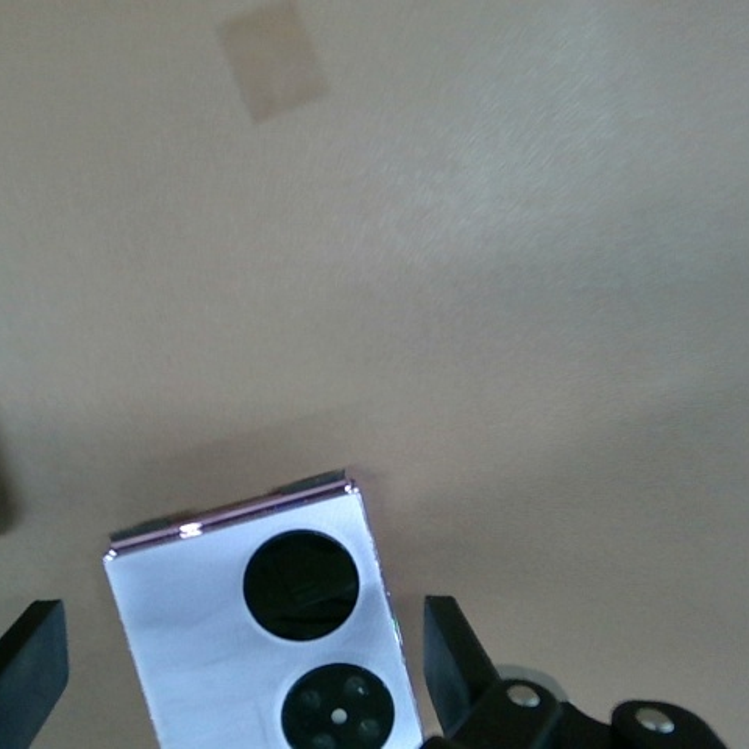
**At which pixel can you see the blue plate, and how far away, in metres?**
This photo doesn't show any blue plate.

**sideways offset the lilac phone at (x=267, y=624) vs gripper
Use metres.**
It comes to 0.005 m to the right.

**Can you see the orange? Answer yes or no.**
no

